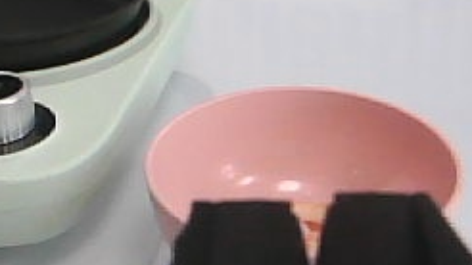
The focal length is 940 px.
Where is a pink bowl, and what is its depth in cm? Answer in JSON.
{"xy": [298, 146], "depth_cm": 44.1}
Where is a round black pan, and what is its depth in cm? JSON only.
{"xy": [29, 2], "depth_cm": 55.1}
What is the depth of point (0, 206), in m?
0.376
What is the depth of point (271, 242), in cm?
9.8
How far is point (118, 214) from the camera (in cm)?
45.2
